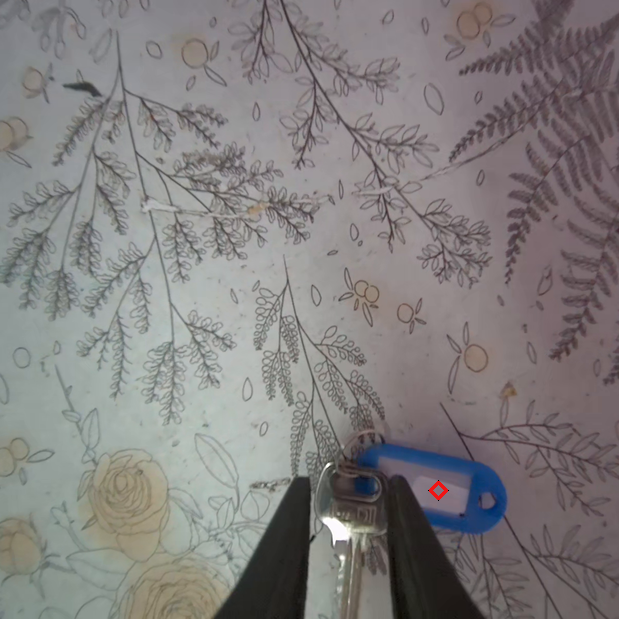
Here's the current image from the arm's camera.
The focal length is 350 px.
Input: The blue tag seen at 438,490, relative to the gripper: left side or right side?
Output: right
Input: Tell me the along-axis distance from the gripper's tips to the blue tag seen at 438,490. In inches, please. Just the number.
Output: 0.5
